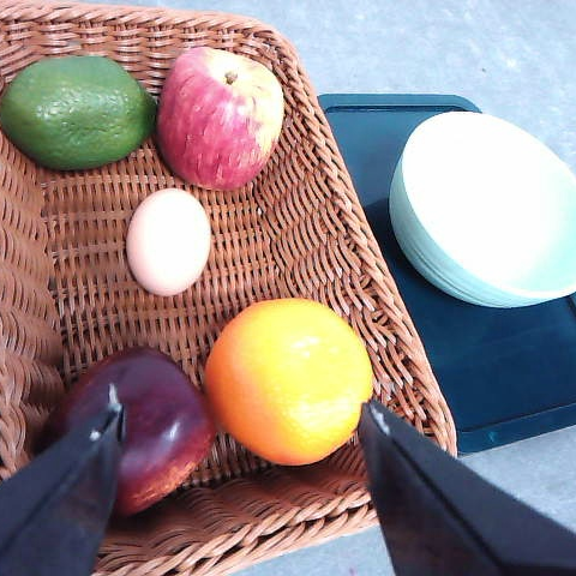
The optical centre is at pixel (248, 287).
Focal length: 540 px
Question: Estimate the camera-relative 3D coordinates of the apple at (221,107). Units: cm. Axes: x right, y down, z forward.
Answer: [-1.4, -9.3, 28.3]

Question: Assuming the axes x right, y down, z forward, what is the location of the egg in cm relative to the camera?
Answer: [-3.9, -2.8, 27.3]

